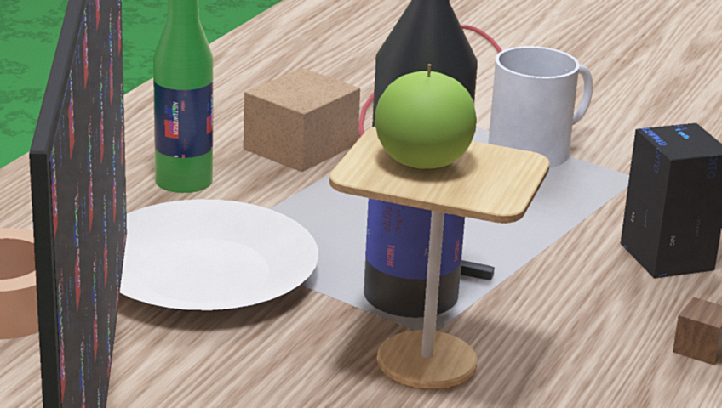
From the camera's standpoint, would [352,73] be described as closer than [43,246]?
No

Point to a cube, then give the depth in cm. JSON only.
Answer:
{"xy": [700, 331], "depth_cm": 140.1}

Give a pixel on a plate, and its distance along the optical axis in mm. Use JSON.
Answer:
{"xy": [214, 254], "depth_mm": 1535}

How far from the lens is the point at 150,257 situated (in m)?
1.524

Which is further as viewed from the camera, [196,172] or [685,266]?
[196,172]

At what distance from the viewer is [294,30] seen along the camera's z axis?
208.2 centimetres

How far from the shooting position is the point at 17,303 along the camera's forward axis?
1.382 meters

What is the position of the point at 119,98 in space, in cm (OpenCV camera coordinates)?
(-18.5, -8.1, 123.9)

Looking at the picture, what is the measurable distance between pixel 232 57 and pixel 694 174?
69.6 cm

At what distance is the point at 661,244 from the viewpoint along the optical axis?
152.3cm

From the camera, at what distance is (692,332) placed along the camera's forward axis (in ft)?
4.611

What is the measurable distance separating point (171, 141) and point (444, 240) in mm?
347

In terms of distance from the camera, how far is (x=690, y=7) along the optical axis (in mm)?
2227

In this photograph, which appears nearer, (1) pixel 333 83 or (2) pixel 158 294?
(2) pixel 158 294

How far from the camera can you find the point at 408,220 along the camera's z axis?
1.412 metres

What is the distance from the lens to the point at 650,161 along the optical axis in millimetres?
1519

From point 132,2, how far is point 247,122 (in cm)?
267.9

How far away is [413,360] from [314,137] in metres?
0.400

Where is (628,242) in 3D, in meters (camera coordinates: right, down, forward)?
(0.262, 0.038, 1.581)
